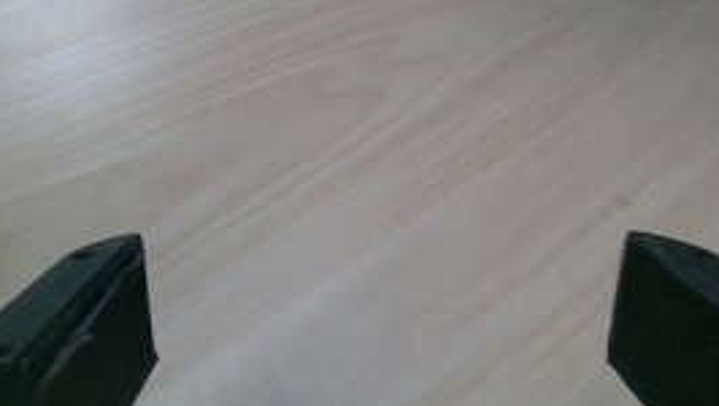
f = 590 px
the spot at (412, 358) depth value: 16 centimetres.
the spot at (1, 142) camera depth: 18 centimetres.
dist the spot at (555, 204) to the spot at (1, 239): 17 centimetres.
closest between the spot at (677, 331) and the spot at (555, 204): The spot at (677, 331).
the spot at (347, 331) z distance from camera: 16 centimetres.
depth of the spot at (98, 158): 18 centimetres.
